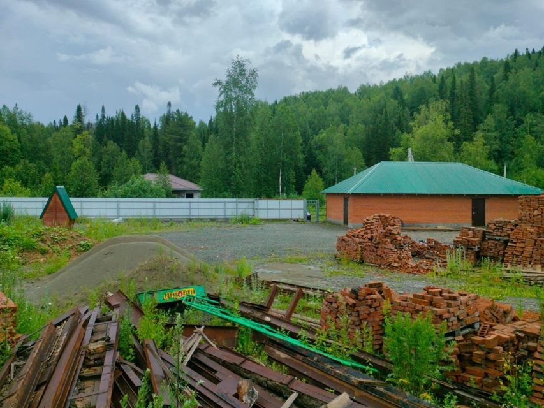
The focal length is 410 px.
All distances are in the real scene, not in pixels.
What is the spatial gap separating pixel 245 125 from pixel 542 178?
3293 centimetres

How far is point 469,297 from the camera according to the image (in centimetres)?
626

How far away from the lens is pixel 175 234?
24219 mm

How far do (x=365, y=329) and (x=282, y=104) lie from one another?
49.1 meters

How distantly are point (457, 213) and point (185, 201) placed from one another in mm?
21667

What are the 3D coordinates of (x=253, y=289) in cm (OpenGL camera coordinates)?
(-40, -183, -871)

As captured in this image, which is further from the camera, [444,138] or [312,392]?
[444,138]

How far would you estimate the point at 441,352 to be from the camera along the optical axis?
16.3 ft

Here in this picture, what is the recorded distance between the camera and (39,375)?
4.12 metres

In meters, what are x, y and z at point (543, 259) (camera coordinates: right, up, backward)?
(8.51, -1.75, -12.94)

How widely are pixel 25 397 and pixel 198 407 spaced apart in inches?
62.2

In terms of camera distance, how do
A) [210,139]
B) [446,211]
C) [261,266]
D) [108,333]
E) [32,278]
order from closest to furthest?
[108,333] < [32,278] < [261,266] < [446,211] < [210,139]

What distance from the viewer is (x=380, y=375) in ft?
16.9

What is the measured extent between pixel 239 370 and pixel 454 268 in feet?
35.1

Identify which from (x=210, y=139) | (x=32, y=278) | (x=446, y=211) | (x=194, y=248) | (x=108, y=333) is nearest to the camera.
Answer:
(x=108, y=333)

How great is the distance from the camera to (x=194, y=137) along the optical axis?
70.7m

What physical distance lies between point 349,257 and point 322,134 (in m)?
62.2

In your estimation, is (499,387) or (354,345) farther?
(354,345)

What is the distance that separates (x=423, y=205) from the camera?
30133 millimetres

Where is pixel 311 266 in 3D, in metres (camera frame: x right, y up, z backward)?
(1.42, -2.27, -14.70)

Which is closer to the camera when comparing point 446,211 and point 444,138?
point 446,211

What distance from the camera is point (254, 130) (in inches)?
1732

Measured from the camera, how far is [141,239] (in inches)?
481
